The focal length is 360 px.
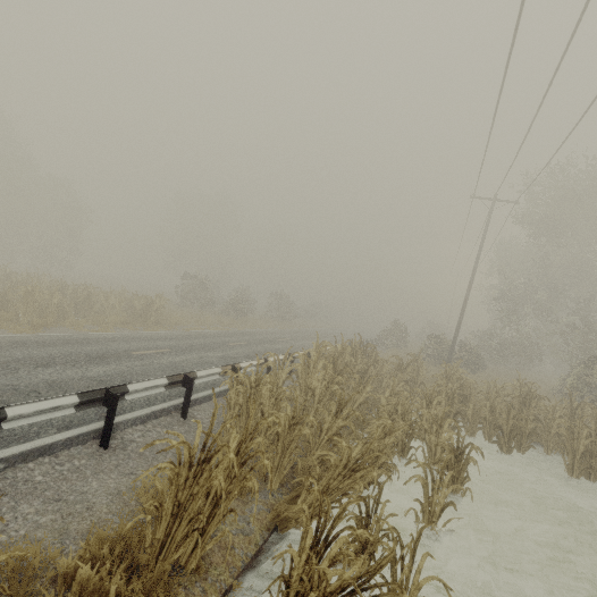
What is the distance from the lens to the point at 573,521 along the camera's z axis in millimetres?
8112

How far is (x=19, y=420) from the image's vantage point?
16.8 ft

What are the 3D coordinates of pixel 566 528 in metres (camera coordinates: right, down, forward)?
(5.64, 4.79, 7.84)

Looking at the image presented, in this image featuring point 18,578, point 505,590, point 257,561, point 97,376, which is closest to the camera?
point 18,578

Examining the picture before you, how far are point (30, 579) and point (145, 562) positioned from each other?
0.92m

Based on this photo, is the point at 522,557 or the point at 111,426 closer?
the point at 111,426

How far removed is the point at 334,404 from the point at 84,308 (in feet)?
58.0

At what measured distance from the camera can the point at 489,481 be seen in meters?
9.42

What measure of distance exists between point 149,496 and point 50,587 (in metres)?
1.33

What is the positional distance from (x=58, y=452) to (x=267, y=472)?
10.7 feet

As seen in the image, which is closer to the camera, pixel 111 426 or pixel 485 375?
pixel 111 426

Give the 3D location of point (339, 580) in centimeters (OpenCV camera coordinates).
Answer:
(37, 244, 333)

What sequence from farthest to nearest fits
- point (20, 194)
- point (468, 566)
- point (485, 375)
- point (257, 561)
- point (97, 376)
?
1. point (20, 194)
2. point (485, 375)
3. point (97, 376)
4. point (468, 566)
5. point (257, 561)

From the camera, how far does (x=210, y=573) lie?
4179 mm

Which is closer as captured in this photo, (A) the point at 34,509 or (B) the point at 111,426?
(A) the point at 34,509

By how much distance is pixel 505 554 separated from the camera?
676 centimetres

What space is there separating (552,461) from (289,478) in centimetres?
912

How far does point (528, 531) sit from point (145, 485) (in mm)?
7538

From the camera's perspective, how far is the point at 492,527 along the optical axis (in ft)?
24.9

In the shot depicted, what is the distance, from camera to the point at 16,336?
11.8 meters
